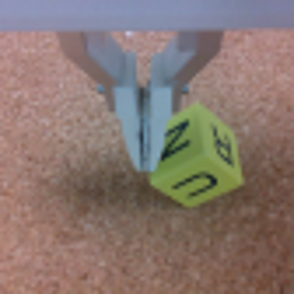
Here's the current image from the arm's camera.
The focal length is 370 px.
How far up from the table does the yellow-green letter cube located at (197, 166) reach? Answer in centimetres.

4.5 cm

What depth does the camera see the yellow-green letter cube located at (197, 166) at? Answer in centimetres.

17.4 cm

